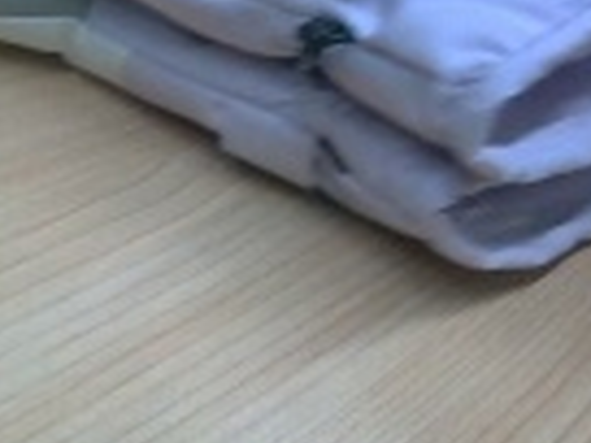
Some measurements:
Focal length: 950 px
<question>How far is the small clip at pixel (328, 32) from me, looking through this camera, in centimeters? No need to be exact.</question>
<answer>20 centimeters</answer>
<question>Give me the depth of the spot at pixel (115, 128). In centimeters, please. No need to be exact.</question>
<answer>26 centimeters</answer>
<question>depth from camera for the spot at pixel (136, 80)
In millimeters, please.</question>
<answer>256 millimeters</answer>
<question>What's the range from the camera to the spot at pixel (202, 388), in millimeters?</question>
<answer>178 millimeters</answer>
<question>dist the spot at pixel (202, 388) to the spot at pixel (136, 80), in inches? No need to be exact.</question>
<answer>4 inches</answer>
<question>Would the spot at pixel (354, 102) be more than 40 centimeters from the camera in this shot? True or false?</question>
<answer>false</answer>
